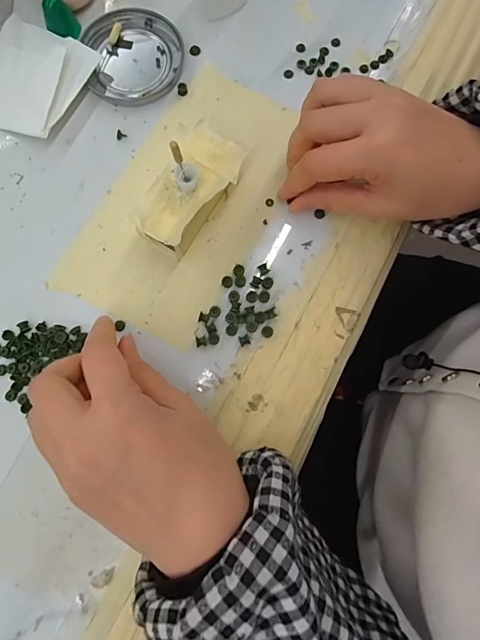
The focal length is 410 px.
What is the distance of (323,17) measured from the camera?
30.0cm

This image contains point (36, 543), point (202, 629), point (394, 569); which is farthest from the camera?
point (394, 569)

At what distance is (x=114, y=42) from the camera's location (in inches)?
11.25

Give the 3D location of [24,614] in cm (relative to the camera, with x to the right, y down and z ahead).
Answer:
(-12.7, 17.0, 25.8)

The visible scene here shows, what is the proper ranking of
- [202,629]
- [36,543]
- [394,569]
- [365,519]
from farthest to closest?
1. [365,519]
2. [394,569]
3. [36,543]
4. [202,629]

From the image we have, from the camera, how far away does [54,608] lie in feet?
0.85

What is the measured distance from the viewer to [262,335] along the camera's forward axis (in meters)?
0.27

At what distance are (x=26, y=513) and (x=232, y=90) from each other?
31.7cm

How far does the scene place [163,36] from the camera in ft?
0.95

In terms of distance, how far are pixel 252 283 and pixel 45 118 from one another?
0.18 metres

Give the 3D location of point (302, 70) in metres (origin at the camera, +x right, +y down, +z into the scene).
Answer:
(0.048, -0.192, 0.292)

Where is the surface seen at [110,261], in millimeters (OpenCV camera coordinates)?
(-90, -41, 274)

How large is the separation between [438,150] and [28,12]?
34.5 centimetres

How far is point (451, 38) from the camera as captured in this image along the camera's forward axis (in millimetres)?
296

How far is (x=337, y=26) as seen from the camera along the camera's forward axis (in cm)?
30.2

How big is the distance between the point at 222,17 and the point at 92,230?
0.20m

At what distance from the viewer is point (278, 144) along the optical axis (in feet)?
0.95

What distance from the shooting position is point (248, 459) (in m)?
0.24

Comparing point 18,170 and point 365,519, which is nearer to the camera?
point 18,170

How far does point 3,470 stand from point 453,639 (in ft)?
0.82

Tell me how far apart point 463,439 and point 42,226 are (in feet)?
0.95

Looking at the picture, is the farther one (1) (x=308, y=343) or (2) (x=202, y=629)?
(1) (x=308, y=343)
